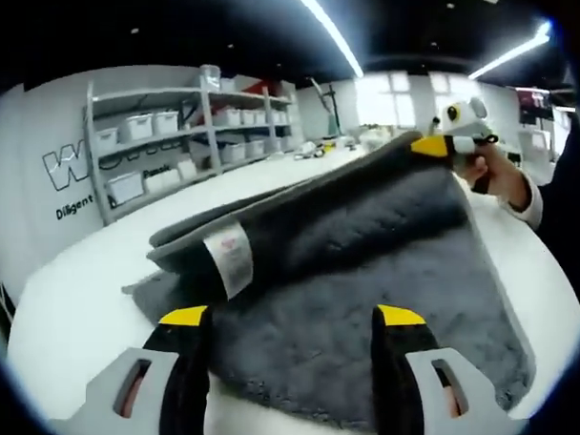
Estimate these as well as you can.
Depth of the grey towel located at (362, 306) from the viewer? 0.13 metres
Please compare the point at (403, 300) and the point at (360, 362) and say which is nearer to the camera. The point at (360, 362)
What distance separates the point at (404, 118) from the camera? 4.29 metres
quick check: the point at (291, 115) or the point at (150, 281) closer to cam? The point at (150, 281)
camera to the point at (246, 88) longer than camera to the point at (387, 119)? No
